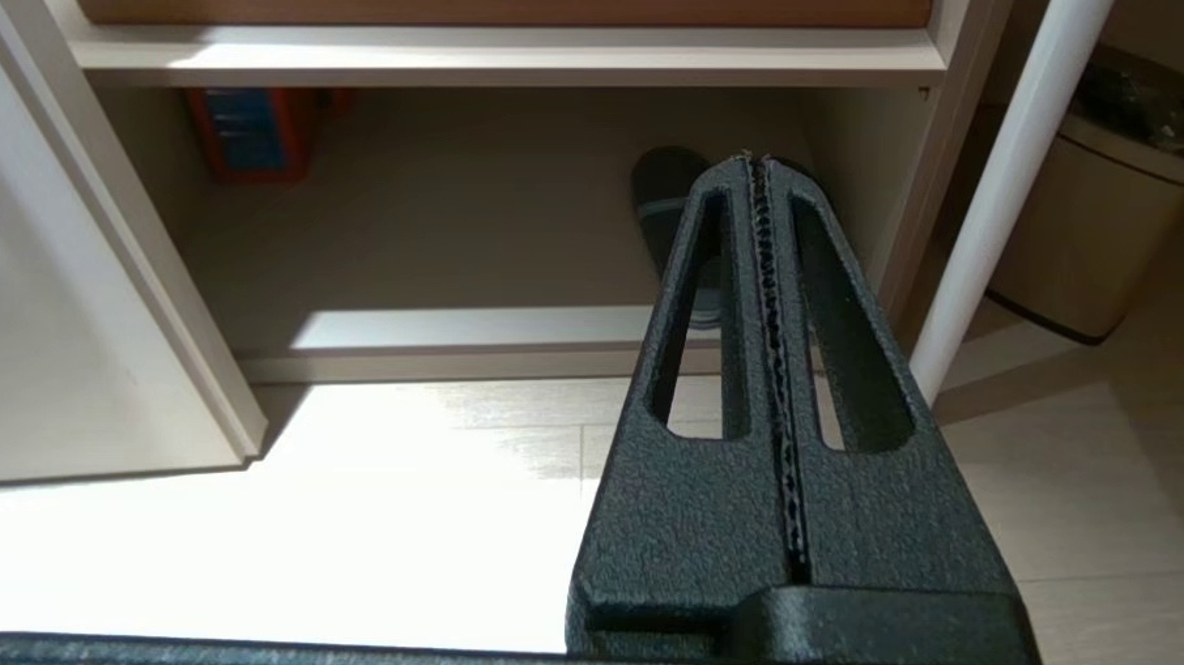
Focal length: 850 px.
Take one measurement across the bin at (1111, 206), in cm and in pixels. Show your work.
Physical size ≈ 32.6 cm
Edges: (1055, 331), (1173, 71)
Apparent size = √((1173 - 1055)² + (331 - 71)²) = 286 px
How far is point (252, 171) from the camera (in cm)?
104.0
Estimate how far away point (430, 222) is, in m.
1.02
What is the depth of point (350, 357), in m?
0.91
